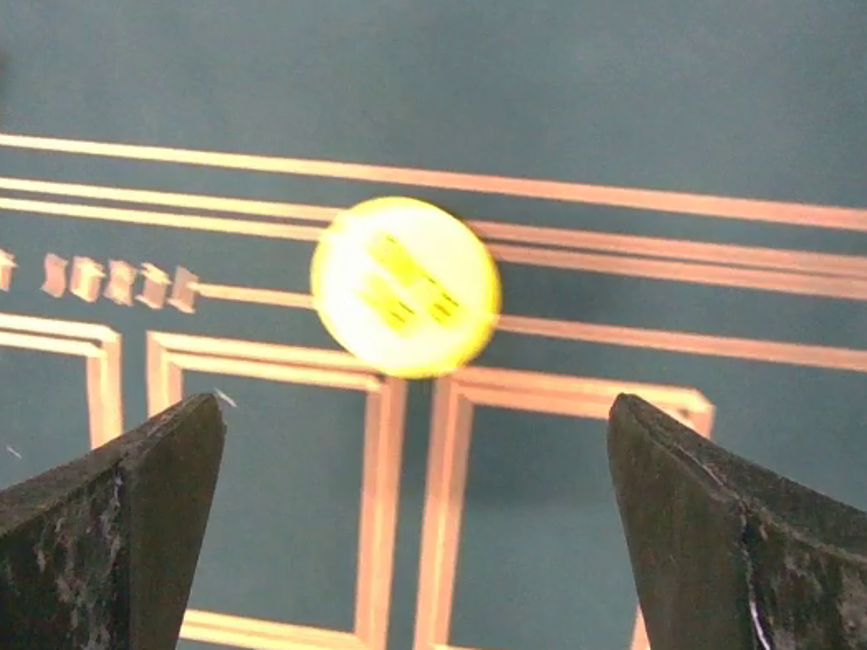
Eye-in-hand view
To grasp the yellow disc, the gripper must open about 2.2 inches.
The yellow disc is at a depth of 8.2 inches.
